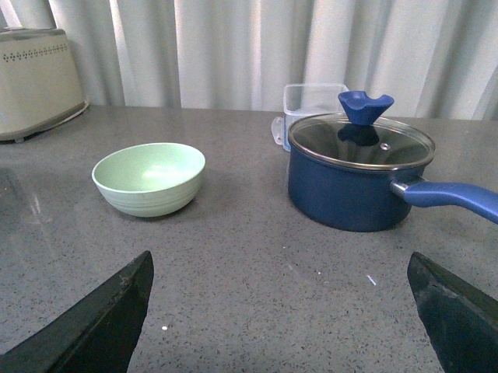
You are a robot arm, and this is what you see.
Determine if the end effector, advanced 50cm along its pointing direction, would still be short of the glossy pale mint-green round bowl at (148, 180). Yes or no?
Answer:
no
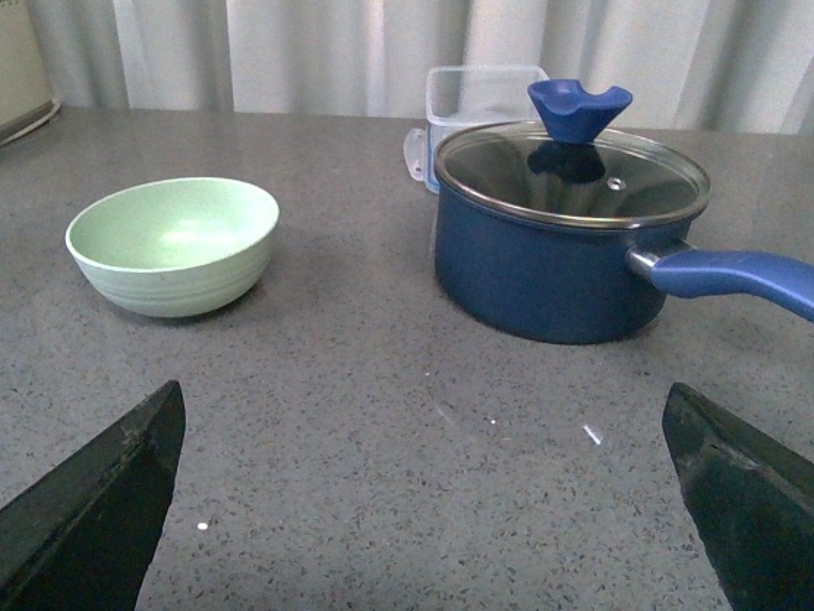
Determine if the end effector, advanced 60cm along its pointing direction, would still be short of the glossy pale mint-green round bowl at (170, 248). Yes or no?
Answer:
no
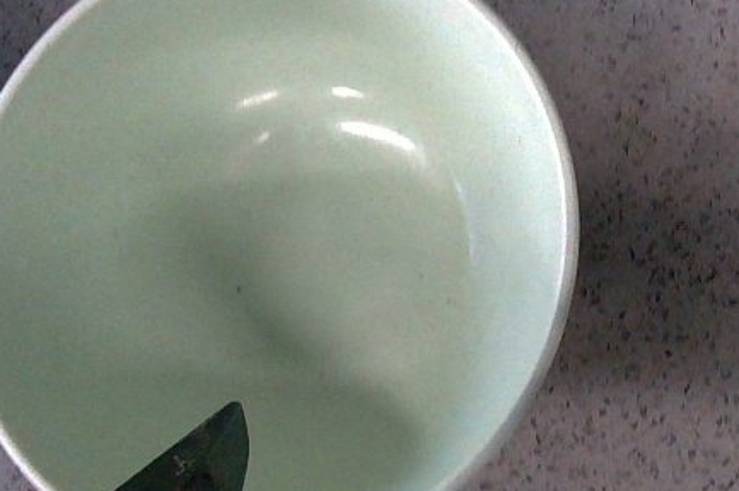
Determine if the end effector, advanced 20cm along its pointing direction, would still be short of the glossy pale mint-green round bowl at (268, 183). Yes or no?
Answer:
no
